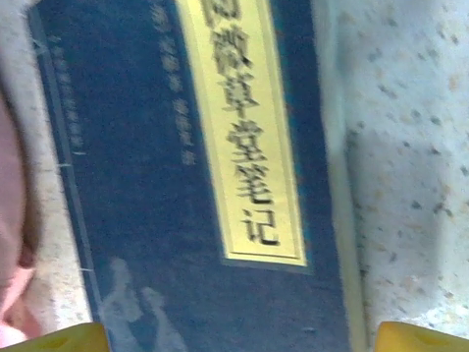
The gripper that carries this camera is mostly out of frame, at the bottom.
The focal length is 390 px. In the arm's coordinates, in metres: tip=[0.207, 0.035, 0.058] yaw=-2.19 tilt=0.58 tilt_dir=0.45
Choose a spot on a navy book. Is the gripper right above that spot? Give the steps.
Navy book: at (175, 255)
Where the gripper would land: (290, 293)
Offset right in the image ≈ -0.048 m
Offset up in the image ≈ 0.004 m
Image right, in the arm's axes = (cos(yaw), sin(yaw)) = (cos(-2.19), sin(-2.19)) = (-0.580, -0.814)
Image up, in the arm's axes = (-sin(yaw), cos(yaw)) = (0.814, -0.580)
Move = offset right * image right + offset up * image up = -0.048 * (-0.580, -0.814) + 0.004 * (0.814, -0.580) = (0.031, 0.037) m
Target = tip + move = (0.207, 0.035) + (0.031, 0.037) = (0.238, 0.072) m
Length of the move = sqrt(0.031^2 + 0.037^2) = 0.048 m
Lined up (within 0.02 m)? 0.048 >= 0.02, so no
